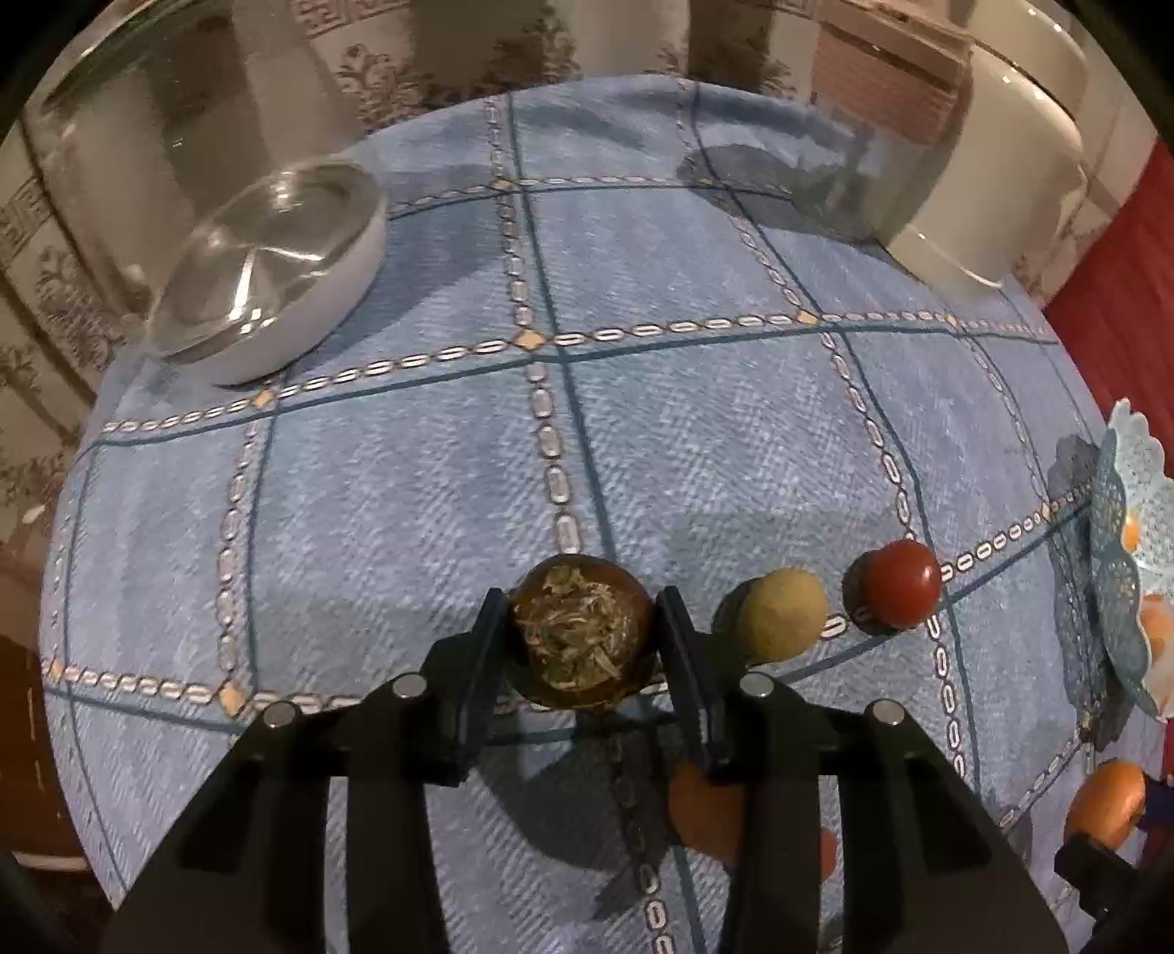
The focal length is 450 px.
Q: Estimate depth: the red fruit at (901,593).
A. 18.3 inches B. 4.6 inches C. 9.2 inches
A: B
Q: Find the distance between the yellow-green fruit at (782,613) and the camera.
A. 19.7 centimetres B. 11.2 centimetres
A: B
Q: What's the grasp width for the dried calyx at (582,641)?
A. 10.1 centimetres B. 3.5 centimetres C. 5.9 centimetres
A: B
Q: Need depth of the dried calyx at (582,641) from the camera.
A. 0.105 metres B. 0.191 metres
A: A
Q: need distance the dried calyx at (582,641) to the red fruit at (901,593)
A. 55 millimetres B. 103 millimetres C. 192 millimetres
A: B
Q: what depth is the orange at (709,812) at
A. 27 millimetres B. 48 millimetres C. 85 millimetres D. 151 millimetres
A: C
